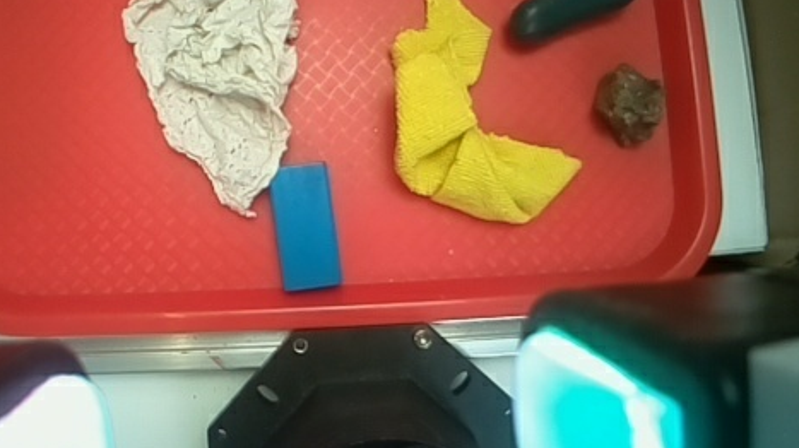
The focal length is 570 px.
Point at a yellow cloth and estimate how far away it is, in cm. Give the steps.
Position in the image: (466, 125)
Edges: (398, 35), (526, 223)
Apparent size = sqrt((526 - 398)^2 + (223 - 35)^2) = 227 px
Physical size ≈ 11.6 cm
Depth = focal length * physical size / apparent size = 570 * 11.6 / 227 = 29.1 cm
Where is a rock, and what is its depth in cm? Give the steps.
Position in the image: (630, 105)
Edges: (598, 90), (660, 123)
Apparent size = sqrt((660 - 598)^2 + (123 - 90)^2) = 70 px
Physical size ≈ 3.4 cm
Depth = focal length * physical size / apparent size = 570 * 3.4 / 70 = 27.7 cm
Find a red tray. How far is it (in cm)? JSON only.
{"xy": [5, 271], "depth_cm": 29.5}
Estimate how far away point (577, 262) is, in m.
0.294
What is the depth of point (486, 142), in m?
0.280
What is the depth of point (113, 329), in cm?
27.9
